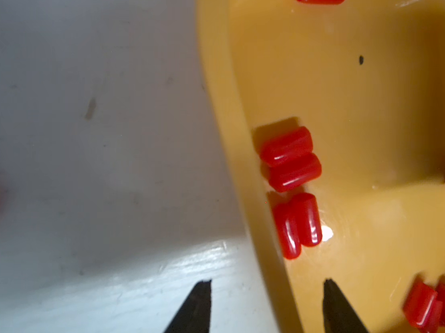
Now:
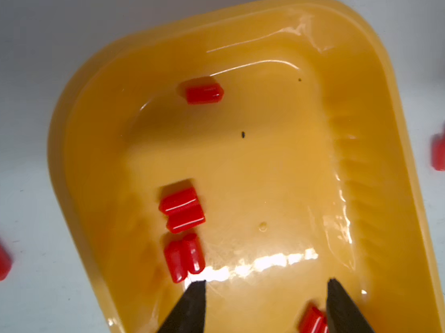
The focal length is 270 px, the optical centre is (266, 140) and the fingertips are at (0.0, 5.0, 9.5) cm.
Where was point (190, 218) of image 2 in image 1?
[300, 171]
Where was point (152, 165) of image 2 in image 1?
[251, 90]
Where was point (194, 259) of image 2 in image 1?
[312, 229]
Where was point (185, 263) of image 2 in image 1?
[300, 234]
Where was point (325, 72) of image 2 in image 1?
out of view
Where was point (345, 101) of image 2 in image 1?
out of view
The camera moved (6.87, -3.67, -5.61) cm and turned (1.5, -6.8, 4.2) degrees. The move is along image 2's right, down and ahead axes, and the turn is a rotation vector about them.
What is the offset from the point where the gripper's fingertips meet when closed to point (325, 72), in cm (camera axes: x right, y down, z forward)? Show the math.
Match in image 1: out of view, so can't triangulate
Depth ≈ 18.2 cm
Right of the camera ≈ 4.0 cm
Down from the camera ≈ -4.3 cm
From the fingertips = (right, down, depth) - fingertips = (4.0, -4.3, 18.2) - (0.0, 5.0, 9.5) = (4.0, -9.3, 8.7) cm
Is that point where the fingertips would close? no
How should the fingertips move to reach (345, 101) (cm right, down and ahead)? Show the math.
Match in image 1: out of view, so can't triangulate
Depth ≈ 17.7 cm
Right of the camera ≈ 5.2 cm
Down from the camera ≈ -2.4 cm
From the fingertips = (right, down, depth) - fingertips = (5.2, -2.4, 17.7) - (0.0, 5.0, 9.5) = (5.2, -7.4, 8.2) cm
Is that point where the fingertips would close? no
